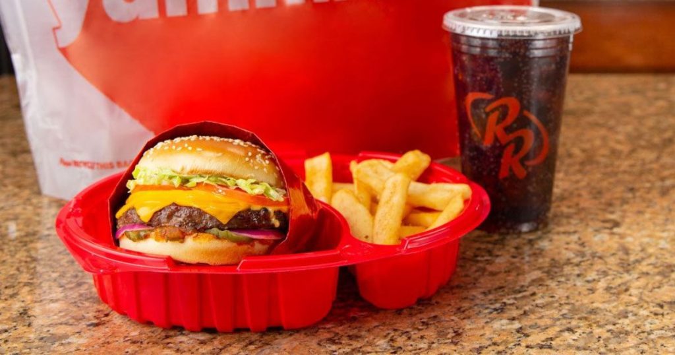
Depth of the pile of french fries from the viewer? Tell me briefly.
Depth: 80.5 cm.
Compare the depth of the melted cheese slice located at (188, 199) and the soda cup located at (510, 105); which is closer to the camera? Tell me briefly.
the melted cheese slice
Depth of the divided food tray located at (265, 274) from the viewer? Tell me briefly.
I'd estimate 73.1 cm.
Depth estimate for the beef patty, please. Tell me briefly.
Somewhere near 72.4 cm.
Going by depth from the camera, is the burger wrapper located at (290, 178) the nearer one relative to point (509, 183)? Return a boolean.
true
Need depth of point (219, 24) from the camera. Tell me briefly.
It's roughly 91.2 cm from the lens.
